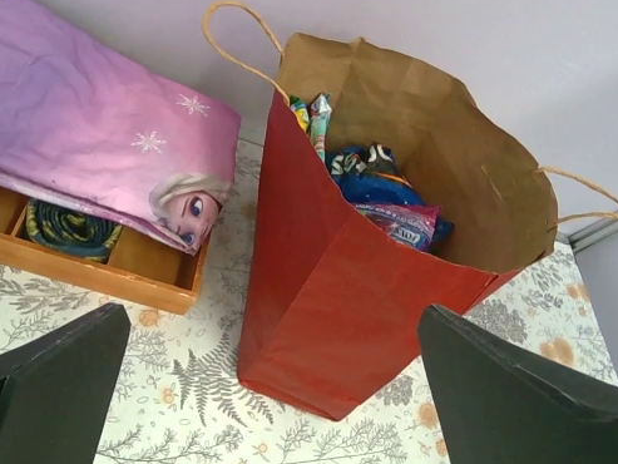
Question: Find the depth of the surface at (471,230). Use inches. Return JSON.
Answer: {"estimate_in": 20.4}

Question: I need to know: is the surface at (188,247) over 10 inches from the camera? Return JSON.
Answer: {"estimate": true}

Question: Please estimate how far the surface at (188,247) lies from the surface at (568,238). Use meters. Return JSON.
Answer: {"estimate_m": 0.826}

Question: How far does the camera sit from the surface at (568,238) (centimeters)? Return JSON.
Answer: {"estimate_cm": 100.1}

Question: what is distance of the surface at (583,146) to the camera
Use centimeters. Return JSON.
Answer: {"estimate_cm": 77.5}

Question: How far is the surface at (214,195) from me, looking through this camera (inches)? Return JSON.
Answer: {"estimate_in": 19.7}

